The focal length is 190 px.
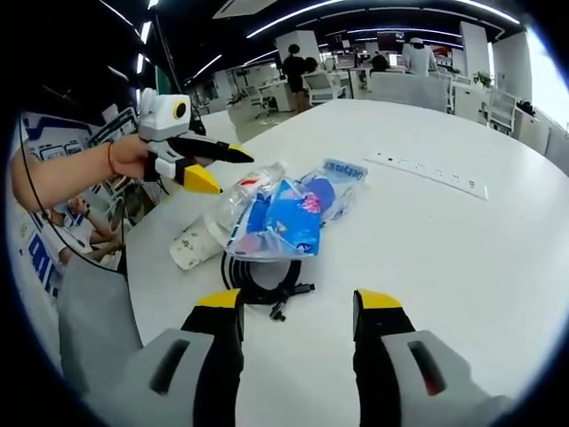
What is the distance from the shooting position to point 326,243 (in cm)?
25.3

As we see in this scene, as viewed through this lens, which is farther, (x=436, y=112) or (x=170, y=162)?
(x=436, y=112)

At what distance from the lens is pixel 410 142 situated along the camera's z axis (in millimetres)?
405

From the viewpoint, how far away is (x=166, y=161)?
17.0cm

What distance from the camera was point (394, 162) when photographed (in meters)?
0.355

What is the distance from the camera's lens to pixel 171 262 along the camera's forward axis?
0.291 m

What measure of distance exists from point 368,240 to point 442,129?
1.751 feet

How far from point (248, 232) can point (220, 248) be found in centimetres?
6.8

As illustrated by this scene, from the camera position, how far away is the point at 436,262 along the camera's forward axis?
0.593ft

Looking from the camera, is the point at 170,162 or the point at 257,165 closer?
the point at 170,162

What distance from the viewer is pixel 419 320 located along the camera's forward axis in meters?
0.140

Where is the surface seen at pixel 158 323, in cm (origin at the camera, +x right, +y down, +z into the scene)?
(-21.5, 18.5, 19.5)

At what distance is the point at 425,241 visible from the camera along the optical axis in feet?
0.682

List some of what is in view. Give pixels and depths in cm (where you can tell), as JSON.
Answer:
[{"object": "plastic bottle", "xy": [241, 191], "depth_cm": 31.0}, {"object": "coiled black cable", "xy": [262, 277]}, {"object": "blue floral packet", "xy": [287, 218], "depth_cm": 23.4}]

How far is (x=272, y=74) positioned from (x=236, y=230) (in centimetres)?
556.9

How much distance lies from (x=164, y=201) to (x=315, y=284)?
53.4 centimetres

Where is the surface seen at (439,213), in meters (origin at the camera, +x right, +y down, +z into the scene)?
(0.230, 0.011, 0.231)

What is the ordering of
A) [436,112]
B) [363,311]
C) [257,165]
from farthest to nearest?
[436,112] → [257,165] → [363,311]
